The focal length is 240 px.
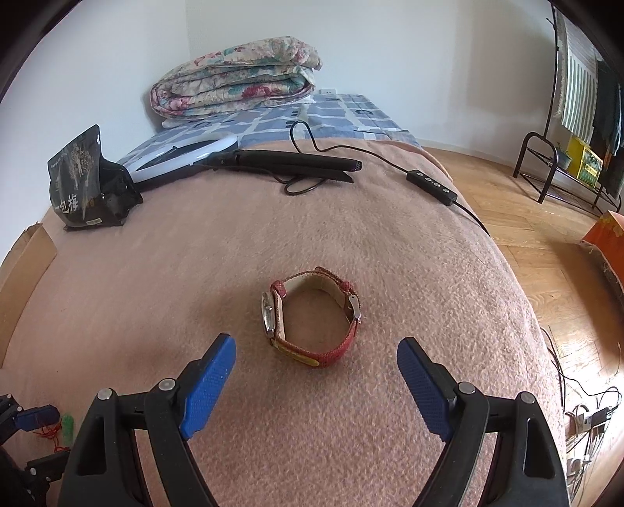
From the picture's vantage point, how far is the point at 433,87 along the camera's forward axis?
0.99 meters

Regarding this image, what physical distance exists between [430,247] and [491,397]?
5.95 inches

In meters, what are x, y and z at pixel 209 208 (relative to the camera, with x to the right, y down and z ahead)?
(-0.119, -0.072, 0.250)

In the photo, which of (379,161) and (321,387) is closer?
(321,387)

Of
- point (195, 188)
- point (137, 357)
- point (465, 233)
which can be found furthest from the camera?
point (195, 188)

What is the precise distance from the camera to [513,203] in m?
0.88

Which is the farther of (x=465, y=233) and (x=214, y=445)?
(x=465, y=233)

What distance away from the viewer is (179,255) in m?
0.20

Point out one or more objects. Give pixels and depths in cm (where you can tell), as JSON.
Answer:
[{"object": "red-strapped wristwatch", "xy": [312, 318], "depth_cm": 15.0}, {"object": "folded quilt", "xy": [238, 89], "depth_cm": 73.5}, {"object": "ring light", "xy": [183, 156]}]

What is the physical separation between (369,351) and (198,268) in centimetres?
14.9

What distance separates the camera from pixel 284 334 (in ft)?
0.47

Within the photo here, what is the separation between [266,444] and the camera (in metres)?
0.10

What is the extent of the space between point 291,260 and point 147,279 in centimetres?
13.4

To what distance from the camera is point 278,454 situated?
9.5 centimetres

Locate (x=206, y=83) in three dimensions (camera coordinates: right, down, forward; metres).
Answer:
(-0.441, -0.778, 0.691)

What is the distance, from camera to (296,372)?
0.13 meters

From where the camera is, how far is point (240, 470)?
0.09 m

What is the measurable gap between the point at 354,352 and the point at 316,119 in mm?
621
